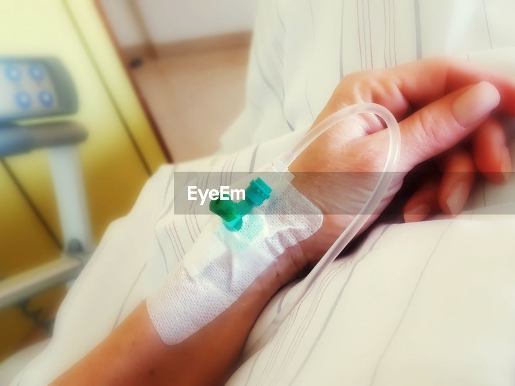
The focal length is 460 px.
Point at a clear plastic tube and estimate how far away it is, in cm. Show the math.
Location: (354, 222)
Endpoints: (249, 354), (380, 105)
Apparent size = √((380 - 249)² + (354 - 105)²) = 281 px
Real size ≈ 15.5 cm
Depth = focal length · real size / apparent size = 460 · 15.5 / 281 = 25.4 cm
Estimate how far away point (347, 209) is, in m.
0.26
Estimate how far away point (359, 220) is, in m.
0.25
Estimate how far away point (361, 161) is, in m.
0.24
